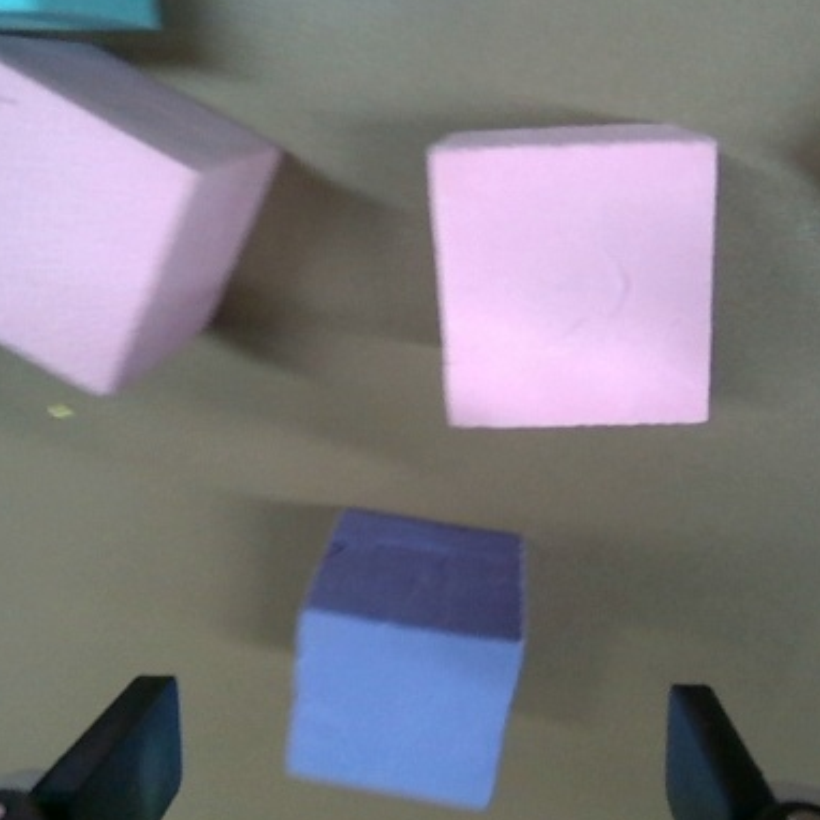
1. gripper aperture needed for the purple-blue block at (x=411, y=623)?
60 millimeters
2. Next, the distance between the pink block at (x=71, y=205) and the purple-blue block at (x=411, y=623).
130 millimeters
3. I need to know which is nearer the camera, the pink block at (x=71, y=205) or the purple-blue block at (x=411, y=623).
the pink block
